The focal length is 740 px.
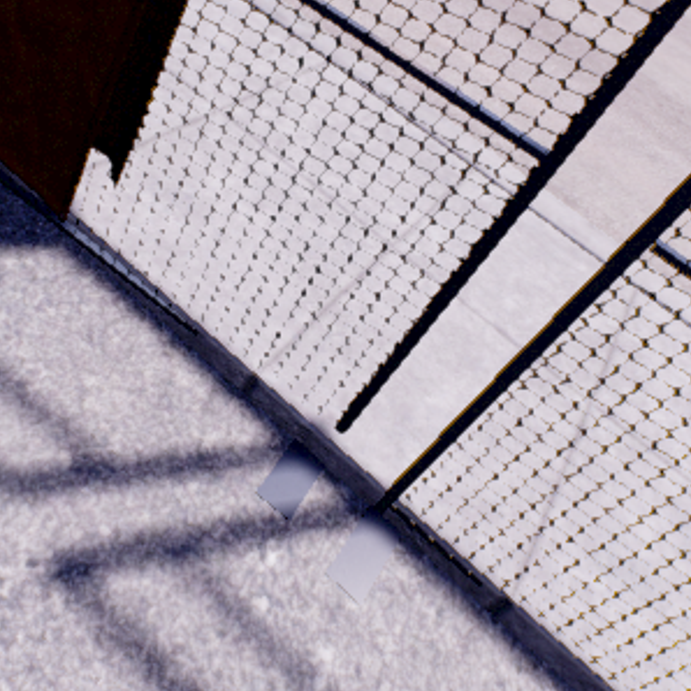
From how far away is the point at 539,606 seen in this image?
3011 millimetres

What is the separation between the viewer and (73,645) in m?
2.36

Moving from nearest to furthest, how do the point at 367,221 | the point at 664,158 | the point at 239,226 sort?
the point at 239,226 → the point at 367,221 → the point at 664,158

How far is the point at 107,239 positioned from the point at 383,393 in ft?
4.46

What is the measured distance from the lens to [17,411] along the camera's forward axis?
267cm

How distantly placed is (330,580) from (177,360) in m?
1.03

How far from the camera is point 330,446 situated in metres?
3.05

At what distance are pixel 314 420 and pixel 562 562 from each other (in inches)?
44.4

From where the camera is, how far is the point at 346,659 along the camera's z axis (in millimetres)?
2717

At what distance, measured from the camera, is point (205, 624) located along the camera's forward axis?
8.42 feet

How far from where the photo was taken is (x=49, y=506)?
2.54 m

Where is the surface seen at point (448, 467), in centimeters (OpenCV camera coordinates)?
(41, 47, 321)

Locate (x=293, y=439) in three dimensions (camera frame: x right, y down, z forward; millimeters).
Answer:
(-222, 355, 3132)

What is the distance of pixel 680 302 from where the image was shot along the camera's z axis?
4823mm

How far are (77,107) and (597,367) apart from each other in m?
2.92

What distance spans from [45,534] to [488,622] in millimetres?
1652

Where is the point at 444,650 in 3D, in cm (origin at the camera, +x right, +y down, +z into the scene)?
(34, 105, 290)

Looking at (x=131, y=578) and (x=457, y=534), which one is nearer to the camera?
(x=131, y=578)

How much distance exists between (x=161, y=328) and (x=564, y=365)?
2.08 meters

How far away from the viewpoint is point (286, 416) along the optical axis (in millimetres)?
3092

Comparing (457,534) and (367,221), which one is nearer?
(457,534)

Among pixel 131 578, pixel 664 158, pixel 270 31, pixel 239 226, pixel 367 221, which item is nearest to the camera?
pixel 131 578

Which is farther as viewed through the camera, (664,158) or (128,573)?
(664,158)
